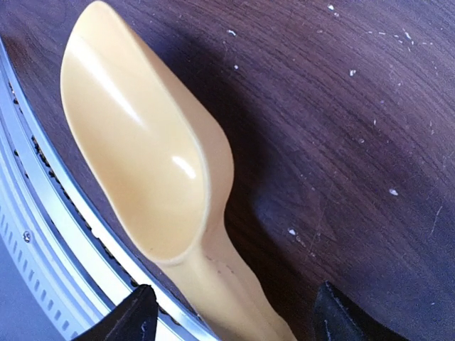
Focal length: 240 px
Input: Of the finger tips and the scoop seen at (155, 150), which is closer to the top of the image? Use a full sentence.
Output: The scoop seen at (155, 150) is closer to the top edge than the finger tips.
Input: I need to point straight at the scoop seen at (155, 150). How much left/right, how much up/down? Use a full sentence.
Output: Before approaching the scoop, the arm must first move 3.4 cm to the left and 5.4 cm up.
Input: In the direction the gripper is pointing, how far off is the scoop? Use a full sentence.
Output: The approach depth from the fingertips to the scoop is about 3.1 cm.
